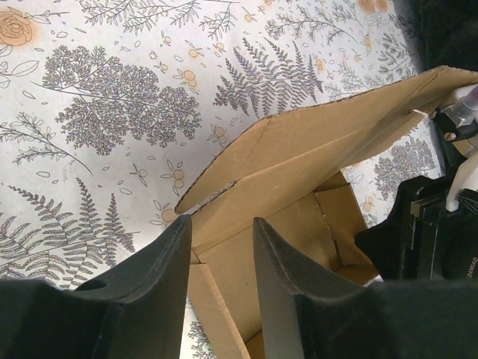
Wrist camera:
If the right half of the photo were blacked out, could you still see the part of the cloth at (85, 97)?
yes

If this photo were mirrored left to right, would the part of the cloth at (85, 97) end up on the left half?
no

